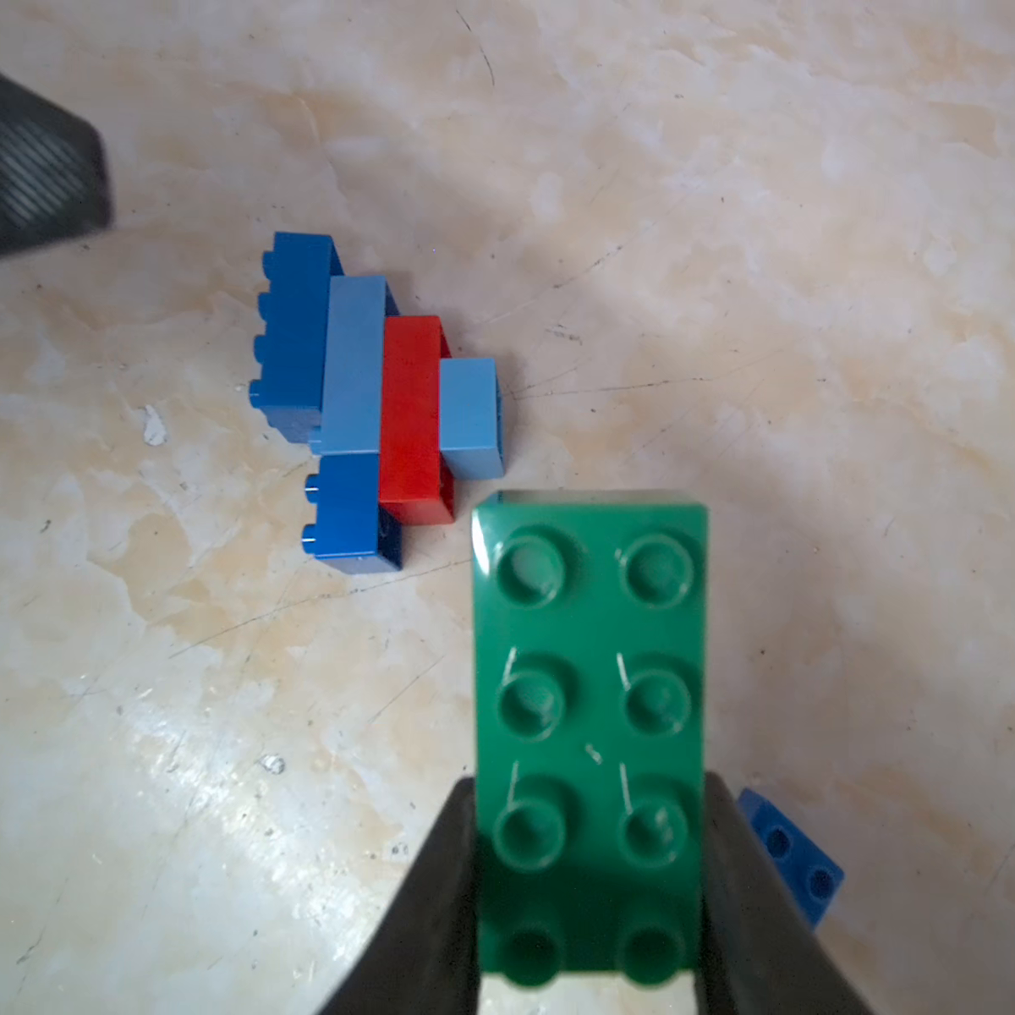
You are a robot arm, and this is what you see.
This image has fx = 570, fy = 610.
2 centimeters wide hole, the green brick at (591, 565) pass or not no
